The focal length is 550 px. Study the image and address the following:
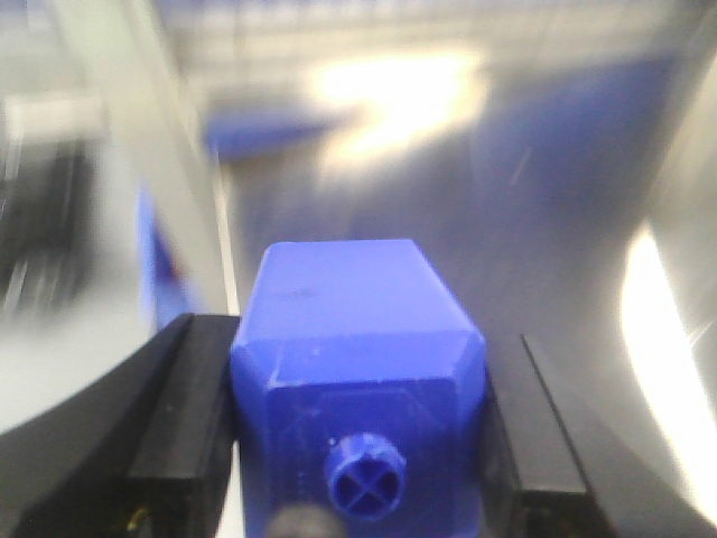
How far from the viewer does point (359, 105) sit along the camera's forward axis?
0.542 m

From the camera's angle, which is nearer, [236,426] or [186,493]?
[186,493]

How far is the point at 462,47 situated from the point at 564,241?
0.230 m

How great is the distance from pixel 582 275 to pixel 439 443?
1.160 ft

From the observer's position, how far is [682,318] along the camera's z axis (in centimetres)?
38.1

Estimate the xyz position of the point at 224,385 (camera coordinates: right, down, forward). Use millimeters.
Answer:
(-20, 25, 96)

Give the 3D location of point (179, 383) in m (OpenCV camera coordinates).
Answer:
(-0.028, 0.024, 0.096)

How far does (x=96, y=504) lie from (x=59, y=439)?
11 mm

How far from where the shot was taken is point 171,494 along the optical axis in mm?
77

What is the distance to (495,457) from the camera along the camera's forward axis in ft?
0.281

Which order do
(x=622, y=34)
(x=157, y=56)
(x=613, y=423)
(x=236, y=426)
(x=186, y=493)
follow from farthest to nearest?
(x=622, y=34) → (x=157, y=56) → (x=613, y=423) → (x=236, y=426) → (x=186, y=493)

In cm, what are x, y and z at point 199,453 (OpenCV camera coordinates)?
(-2.1, 3.1, 8.1)

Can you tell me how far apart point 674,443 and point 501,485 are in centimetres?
31.8

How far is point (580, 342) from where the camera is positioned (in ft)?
1.221

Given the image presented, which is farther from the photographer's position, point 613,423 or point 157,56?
point 157,56

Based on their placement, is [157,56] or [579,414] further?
[157,56]

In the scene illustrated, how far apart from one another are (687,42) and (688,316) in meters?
0.365

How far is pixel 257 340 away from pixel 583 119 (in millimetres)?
510

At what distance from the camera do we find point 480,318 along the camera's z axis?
1.265ft

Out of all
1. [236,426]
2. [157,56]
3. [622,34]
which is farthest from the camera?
[622,34]

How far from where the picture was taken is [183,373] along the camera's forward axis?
9.8 centimetres

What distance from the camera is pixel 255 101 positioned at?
1.654ft

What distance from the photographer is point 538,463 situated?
77mm
